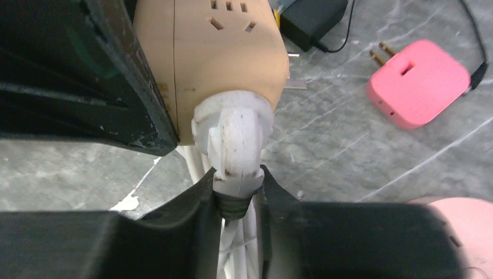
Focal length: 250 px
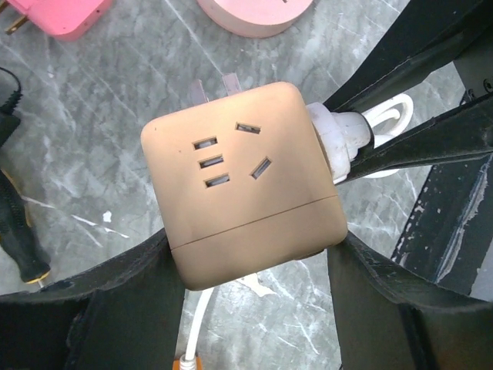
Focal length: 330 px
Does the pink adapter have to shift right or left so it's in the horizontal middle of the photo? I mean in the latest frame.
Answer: right
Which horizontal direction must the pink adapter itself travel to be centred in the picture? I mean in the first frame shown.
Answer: left
